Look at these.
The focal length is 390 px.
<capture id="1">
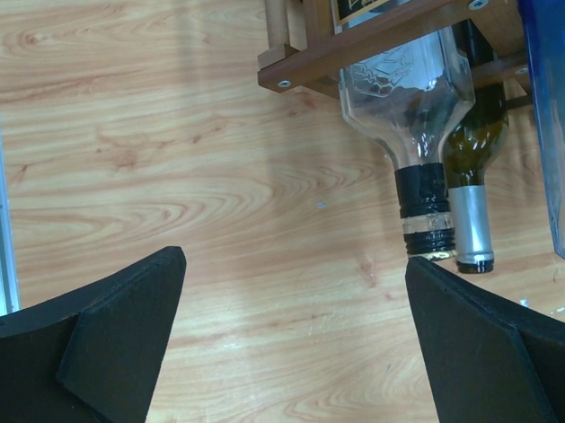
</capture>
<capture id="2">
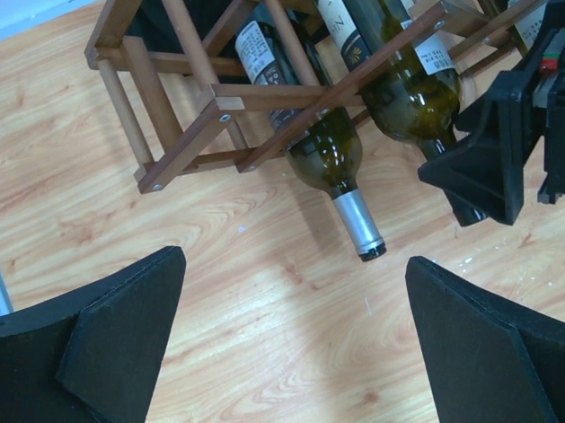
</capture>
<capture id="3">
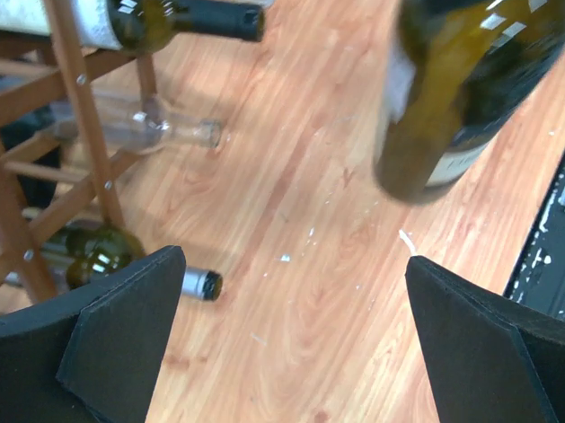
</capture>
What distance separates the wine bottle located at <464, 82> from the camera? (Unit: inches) 6.7
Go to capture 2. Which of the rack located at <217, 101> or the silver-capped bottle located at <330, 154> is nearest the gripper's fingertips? rack
